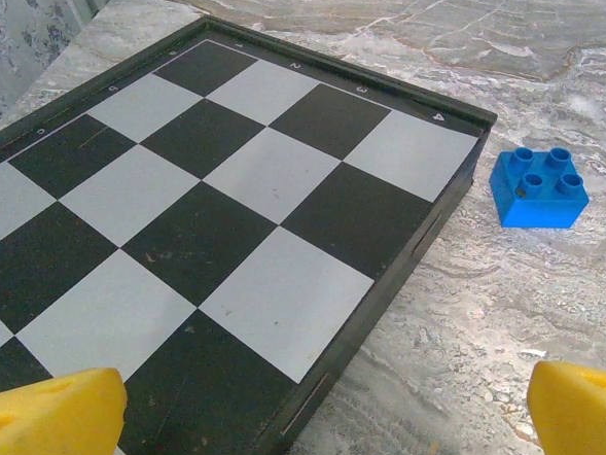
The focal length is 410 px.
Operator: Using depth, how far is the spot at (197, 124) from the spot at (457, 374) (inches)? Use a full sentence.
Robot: The segment joining the spot at (197, 124) and the spot at (457, 374) has a length of 6.0 inches.
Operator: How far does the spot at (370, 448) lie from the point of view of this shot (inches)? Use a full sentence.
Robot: From where the picture was taken, the spot at (370, 448) is about 5.3 inches away.
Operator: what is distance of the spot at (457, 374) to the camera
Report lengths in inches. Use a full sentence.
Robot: The spot at (457, 374) has a depth from the camera of 5.8 inches.
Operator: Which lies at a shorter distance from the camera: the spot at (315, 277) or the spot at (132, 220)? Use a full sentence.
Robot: Measured from the camera, the closer of the spot at (315, 277) and the spot at (132, 220) is the spot at (315, 277).
